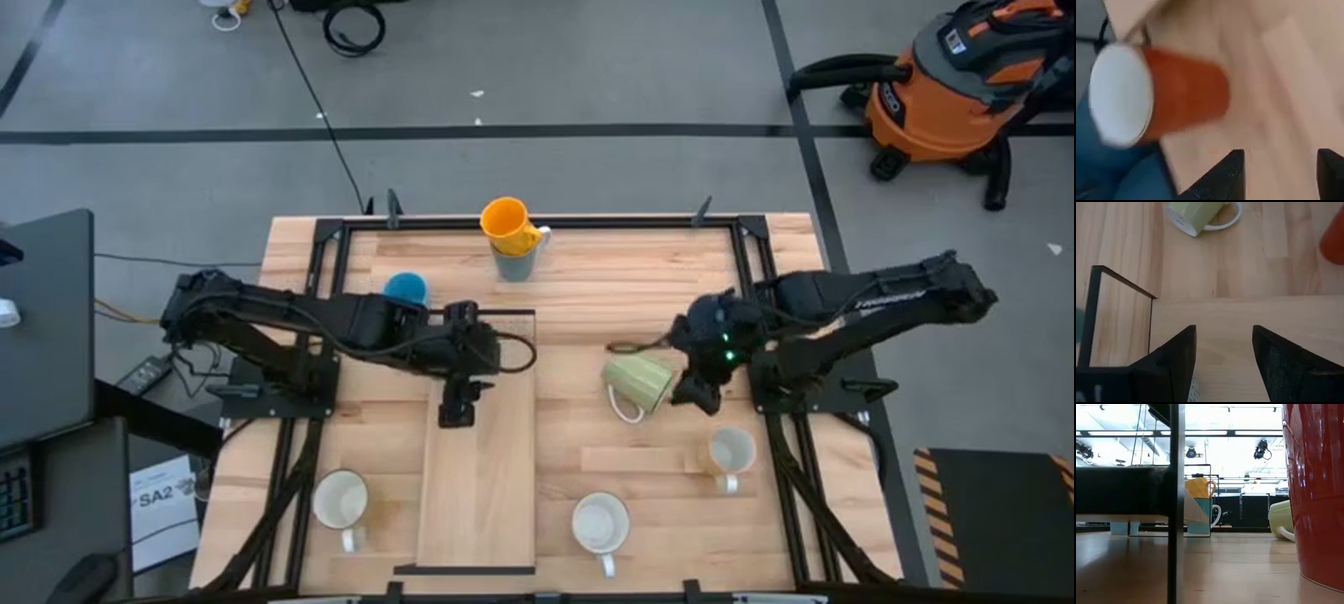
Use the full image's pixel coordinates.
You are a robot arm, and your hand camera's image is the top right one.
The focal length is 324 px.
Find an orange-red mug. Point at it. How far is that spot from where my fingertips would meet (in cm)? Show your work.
Where the fingertips would meet: pixel (1285, 161), depth ≈ 10.9 cm
Orange-red mug: pixel (1172, 96), depth ≈ 27.9 cm
Ahead = object depth - fingertip depth = 27.9 - 10.9 = 17.0 cm
Right of the fingertips ≈ -8.1 cm
Down from the fingertips ≈ -2.7 cm
Distance = sqrt(ahead^2 + right^2 + down^2) = sqrt(17.0^2 + (-8.1)^2 + (-2.7)^2) = 19.0 cm
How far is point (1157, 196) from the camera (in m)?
0.545
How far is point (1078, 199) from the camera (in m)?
0.591
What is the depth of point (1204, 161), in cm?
38.7
